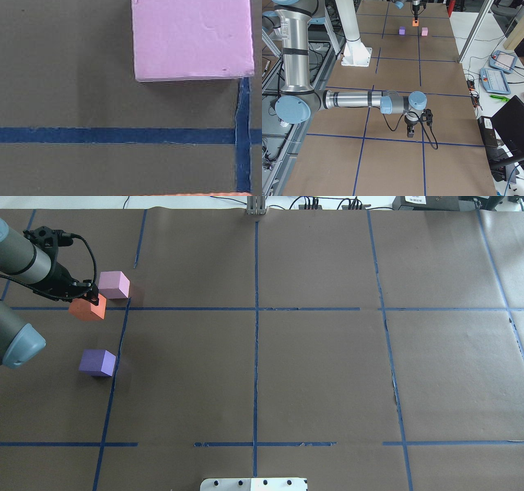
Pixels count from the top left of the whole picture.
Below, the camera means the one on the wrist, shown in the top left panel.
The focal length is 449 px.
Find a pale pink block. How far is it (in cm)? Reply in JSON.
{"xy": [192, 20], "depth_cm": 23.5}
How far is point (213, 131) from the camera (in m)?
0.286
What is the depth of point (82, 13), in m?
0.294
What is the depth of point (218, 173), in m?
0.283
